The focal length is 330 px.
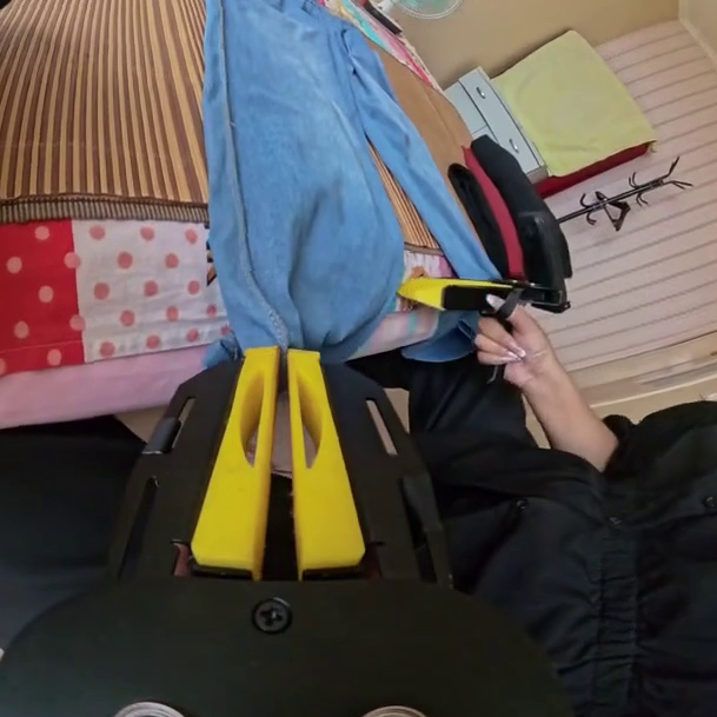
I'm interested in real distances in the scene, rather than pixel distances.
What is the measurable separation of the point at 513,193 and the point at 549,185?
193.2 cm

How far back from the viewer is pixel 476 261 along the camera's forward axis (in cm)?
56.3

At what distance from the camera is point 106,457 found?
0.145m

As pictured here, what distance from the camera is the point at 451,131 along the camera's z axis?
41.93 inches

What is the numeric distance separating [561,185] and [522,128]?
56.6 cm

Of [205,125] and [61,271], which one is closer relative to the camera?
[61,271]

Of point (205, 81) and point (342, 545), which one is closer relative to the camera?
point (342, 545)

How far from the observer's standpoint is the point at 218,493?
0.221ft

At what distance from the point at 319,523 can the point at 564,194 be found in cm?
307.8

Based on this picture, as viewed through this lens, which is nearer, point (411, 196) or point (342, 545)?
point (342, 545)

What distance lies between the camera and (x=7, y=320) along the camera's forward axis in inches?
4.21

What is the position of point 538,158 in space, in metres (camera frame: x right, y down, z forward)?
(1.332, -1.360, 1.944)

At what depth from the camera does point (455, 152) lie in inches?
38.49

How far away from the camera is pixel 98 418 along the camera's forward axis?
6.75 inches

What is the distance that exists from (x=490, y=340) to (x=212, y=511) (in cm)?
41.0

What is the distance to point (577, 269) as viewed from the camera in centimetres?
242.8

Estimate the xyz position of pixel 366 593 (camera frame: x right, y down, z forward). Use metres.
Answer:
(0.003, 0.041, 0.051)

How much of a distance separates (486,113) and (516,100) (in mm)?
299

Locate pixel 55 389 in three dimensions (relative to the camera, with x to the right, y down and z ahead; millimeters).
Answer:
(-168, 18, 134)

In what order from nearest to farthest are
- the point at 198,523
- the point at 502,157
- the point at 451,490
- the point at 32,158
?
the point at 198,523, the point at 32,158, the point at 451,490, the point at 502,157

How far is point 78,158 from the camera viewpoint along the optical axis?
0.134 meters

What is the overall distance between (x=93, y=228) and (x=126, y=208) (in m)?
0.026

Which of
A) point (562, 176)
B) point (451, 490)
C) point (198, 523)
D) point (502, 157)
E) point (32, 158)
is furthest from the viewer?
point (562, 176)
